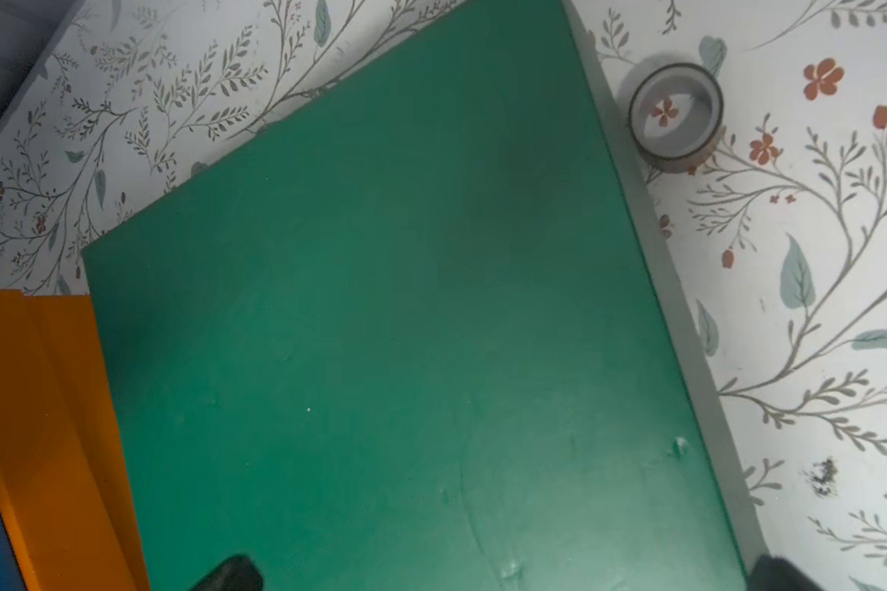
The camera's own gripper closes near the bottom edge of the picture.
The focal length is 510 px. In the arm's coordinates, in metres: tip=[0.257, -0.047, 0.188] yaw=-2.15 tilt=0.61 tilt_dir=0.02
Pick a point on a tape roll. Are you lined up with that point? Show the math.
Tape roll: pixel (677, 112)
Where the gripper would land if it went straight down: (600, 472)
Gap right in the picture ≈ 0.019 m
Gap up in the picture ≈ 0.144 m
Picture right, in the arm's axes = (cos(yaw), sin(yaw)) = (cos(-2.15), sin(-2.15)) = (-0.547, -0.837)
Picture up, in the arm's axes = (-sin(yaw), cos(yaw)) = (0.837, -0.547)
Move = gap right × picture right + gap up × picture up = 0.019 × (-0.547, -0.837) + 0.144 × (0.837, -0.547) = (0.110, -0.095) m
Goal = tip + move = (0.257, -0.047) + (0.110, -0.095) = (0.367, -0.142) m
Length of the move = √(0.110² + (-0.095)²) = 0.145 m
Lined up (within 0.02 m)? 0.145 ≥ 0.02, so no
